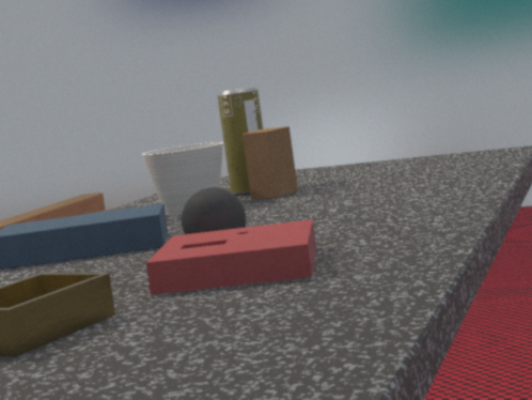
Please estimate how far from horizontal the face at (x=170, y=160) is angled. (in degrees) 79
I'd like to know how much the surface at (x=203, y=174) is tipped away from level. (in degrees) 77
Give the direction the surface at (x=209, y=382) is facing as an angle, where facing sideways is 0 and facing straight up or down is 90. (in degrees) 90
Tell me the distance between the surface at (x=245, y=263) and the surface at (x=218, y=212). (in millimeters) 130
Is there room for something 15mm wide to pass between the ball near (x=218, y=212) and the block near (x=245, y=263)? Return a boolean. false
